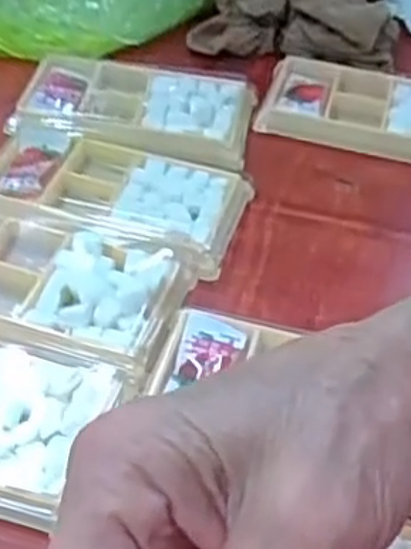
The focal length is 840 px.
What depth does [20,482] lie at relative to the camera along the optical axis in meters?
0.309

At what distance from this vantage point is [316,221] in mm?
468

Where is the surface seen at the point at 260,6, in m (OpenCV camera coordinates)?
(0.034, -0.166, 0.575)

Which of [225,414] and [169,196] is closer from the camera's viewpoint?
[225,414]

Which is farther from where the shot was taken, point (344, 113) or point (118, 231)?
point (344, 113)

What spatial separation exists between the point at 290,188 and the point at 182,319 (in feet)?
0.447

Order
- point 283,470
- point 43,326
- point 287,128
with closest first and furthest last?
point 283,470, point 43,326, point 287,128

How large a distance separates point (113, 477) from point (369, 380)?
0.059 meters

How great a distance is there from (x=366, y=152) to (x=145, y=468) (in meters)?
0.385

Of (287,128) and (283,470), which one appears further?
(287,128)

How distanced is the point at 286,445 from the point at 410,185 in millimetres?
360

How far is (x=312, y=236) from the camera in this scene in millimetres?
456

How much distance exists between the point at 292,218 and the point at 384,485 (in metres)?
0.305

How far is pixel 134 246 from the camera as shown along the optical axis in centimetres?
41.7

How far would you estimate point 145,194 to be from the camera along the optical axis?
1.483ft

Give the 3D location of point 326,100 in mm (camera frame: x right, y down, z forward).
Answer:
(72, -102, 539)

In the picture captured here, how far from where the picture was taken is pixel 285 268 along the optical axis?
1.428 ft

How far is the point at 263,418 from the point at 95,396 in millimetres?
183

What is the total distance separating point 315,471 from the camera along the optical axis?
164 mm

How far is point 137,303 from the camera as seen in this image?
386mm

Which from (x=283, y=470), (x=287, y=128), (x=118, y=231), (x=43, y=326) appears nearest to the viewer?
(x=283, y=470)

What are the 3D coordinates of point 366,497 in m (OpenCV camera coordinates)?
(0.032, 0.044, 0.164)

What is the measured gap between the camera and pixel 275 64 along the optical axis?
0.594m
